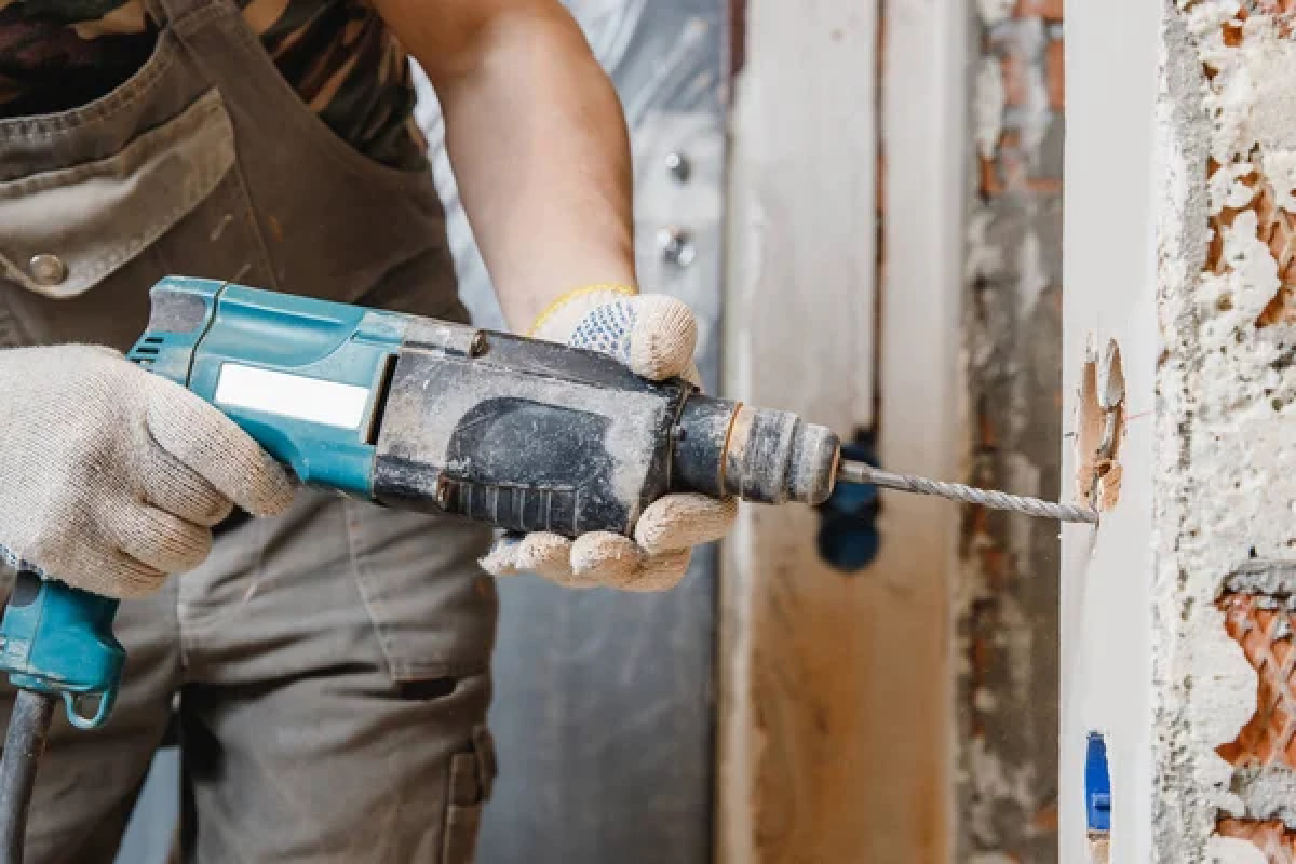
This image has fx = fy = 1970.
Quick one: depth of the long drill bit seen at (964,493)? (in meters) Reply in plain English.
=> From where the picture was taken, the long drill bit seen at (964,493) is about 0.966 meters away.
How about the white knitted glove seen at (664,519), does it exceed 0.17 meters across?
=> No
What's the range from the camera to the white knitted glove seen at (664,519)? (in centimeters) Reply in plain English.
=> Seen from the camera, the white knitted glove seen at (664,519) lies at a depth of 97.6 centimeters.
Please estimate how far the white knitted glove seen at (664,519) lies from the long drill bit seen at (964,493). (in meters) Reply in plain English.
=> Going straight from the white knitted glove seen at (664,519) to the long drill bit seen at (964,493) covers 0.148 meters.
